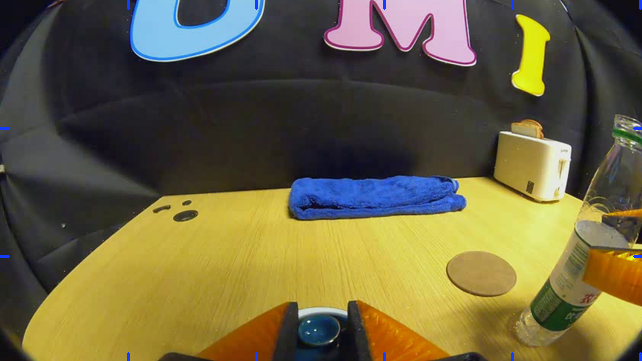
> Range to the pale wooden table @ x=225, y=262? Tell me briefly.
Close to 30.0cm.
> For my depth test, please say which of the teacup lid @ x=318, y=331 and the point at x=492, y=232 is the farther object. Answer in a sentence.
It's the point at x=492, y=232.
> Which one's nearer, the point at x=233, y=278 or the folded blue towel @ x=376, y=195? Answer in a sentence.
Pretty sure it's the point at x=233, y=278.
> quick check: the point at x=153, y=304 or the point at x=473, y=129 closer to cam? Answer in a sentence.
It looks like the point at x=153, y=304 is nearer.
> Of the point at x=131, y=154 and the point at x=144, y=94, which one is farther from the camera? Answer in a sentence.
The point at x=131, y=154 is further.
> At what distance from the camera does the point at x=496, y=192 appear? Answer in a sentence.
It's about 49.2cm away.
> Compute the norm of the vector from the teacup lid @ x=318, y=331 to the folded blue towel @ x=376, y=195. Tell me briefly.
~38.8cm
